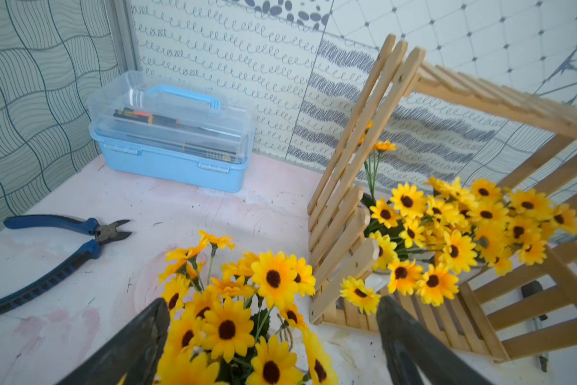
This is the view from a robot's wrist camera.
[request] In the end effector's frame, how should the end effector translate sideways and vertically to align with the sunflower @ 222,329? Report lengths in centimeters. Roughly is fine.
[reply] 3 left, then 6 down
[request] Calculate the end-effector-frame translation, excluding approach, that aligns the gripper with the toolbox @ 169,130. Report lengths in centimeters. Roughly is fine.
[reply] 17 left, then 0 up
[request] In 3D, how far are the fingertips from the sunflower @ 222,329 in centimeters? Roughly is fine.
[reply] 7
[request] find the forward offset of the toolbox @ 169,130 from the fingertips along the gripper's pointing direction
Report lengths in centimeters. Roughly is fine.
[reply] 30
